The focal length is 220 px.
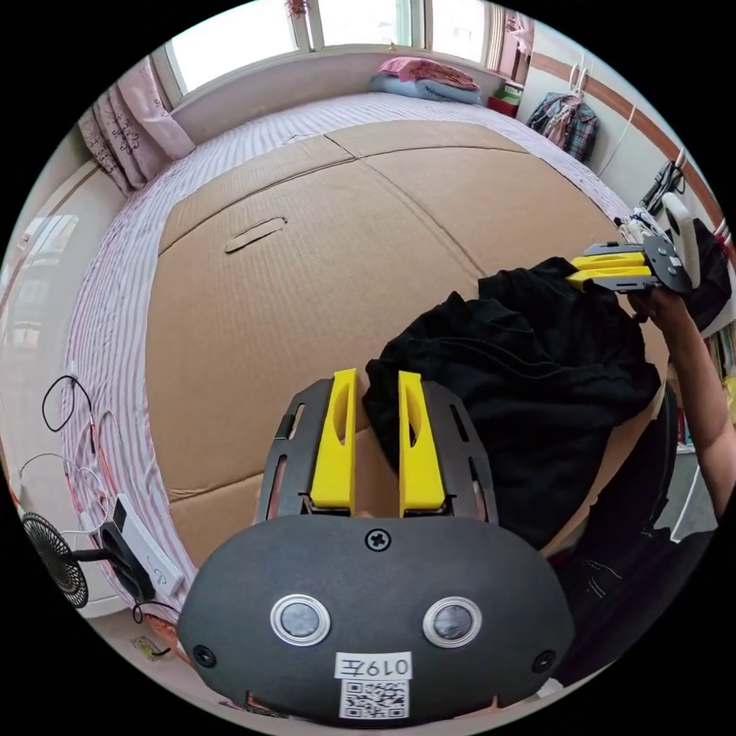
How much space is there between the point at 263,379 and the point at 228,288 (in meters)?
0.189

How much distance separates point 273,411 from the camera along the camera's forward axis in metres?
0.250

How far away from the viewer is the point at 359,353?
0.265 metres

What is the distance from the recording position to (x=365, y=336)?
271 millimetres

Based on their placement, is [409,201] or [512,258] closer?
[512,258]

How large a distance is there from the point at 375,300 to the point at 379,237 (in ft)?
0.426

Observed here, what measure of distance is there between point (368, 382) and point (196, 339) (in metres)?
0.294

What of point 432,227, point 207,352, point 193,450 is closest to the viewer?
point 193,450

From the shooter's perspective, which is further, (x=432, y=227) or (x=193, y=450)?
(x=432, y=227)

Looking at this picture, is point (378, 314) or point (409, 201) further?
point (409, 201)

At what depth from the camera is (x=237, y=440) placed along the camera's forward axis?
0.241 metres

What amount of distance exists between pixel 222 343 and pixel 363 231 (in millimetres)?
290

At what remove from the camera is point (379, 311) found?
0.917 feet

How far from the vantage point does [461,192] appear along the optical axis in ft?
1.156

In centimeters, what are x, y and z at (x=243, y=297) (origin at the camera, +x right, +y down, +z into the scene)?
(-20.5, -11.9, 29.7)

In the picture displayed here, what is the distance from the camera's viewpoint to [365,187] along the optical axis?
0.361 m

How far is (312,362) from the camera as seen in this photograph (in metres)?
0.265

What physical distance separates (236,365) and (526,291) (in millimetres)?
421

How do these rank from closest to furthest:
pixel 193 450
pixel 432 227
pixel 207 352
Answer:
pixel 193 450
pixel 207 352
pixel 432 227

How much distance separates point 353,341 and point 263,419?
0.152 metres

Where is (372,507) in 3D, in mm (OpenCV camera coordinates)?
(2, 153, 217)

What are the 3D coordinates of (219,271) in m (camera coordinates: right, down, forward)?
(-0.285, -0.190, 0.318)

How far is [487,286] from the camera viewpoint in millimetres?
269
